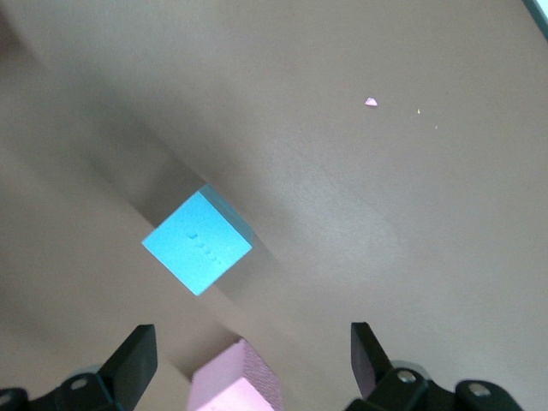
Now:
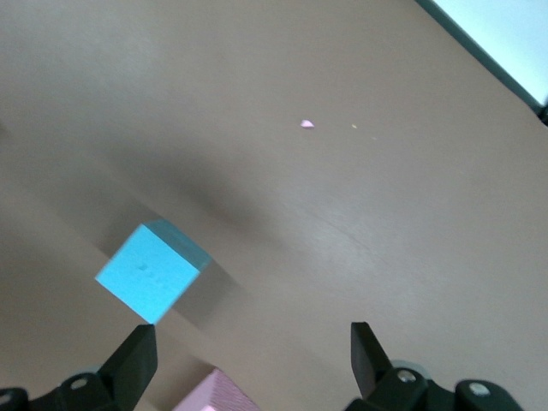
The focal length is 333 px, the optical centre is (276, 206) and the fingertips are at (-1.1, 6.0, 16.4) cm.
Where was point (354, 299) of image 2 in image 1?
[386, 286]
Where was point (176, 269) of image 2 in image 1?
[227, 241]
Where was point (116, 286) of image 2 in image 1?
[163, 253]
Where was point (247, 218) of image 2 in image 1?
[293, 193]
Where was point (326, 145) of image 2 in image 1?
[387, 127]
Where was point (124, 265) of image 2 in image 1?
[173, 232]
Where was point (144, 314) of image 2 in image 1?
[190, 285]
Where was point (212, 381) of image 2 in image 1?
[241, 352]
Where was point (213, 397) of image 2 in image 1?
[245, 369]
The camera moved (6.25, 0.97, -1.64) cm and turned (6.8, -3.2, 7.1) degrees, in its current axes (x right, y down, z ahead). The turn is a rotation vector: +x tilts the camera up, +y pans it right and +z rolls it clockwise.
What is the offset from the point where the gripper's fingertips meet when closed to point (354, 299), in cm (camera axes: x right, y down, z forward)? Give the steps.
Same point in image 1: (386, 286)
Lens distortion: small
Without the rotation = (386, 286) rotated by (-6.8, 3.2, -7.1) degrees = (423, 315)
Disparity in x = 423 - 354 = 69 px
Pixels from centre = 423 - 276 = 147 px
Depth = (focal length * move right - pixels from centre * move ahead) / disparity = (333 * 6.25 - 147 * (-1.64)) / 69 = (2081.25 - (-241.08)) / 69 = 2322.33 / 69 = 33.7 cm
Right of the camera = (x - centre x) * depth / focal length = (354 - 276) * 33.7 / 333 = 7.9 cm
Down from the camera = (y - centre y) * depth / focal length = (299 - 206) * 33.7 / 333 = 9.4 cm
From the fingertips = (right, down, depth) - fingertips = (7.9, 9.4, 33.7) - (-1.1, 6.0, 16.4) = (9.0, 3.4, 17.3) cm
Would closing now pinch that exact spot? no
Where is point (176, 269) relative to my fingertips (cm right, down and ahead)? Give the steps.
Same point in image 1: (227, 241)
Lens distortion: small
Without the rotation = (227, 241) rotated by (-6.8, 3.2, -7.1) degrees = (252, 286)
Disparity in x = 252 - 176 = 76 px
Pixels from centre = 252 - 276 = -24 px
Depth = (focal length * move right - pixels from centre * move ahead) / disparity = (333 * 6.25 - (-24) * (-1.64)) / 76 = (2081.25 - 39.36) / 76 = 2041.89 / 76 = 26.9 cm
Right of the camera = (x - centre x) * depth / focal length = (176 - 276) * 26.9 / 333 = -8.1 cm
Down from the camera = (y - centre y) * depth / focal length = (269 - 206) * 26.9 / 333 = 5.1 cm
From the fingertips = (right, down, depth) - fingertips = (-8.1, 5.1, 26.9) - (-1.1, 6.0, 16.4) = (-7.0, -0.9, 10.5) cm
Would closing now pinch that exact spot? no
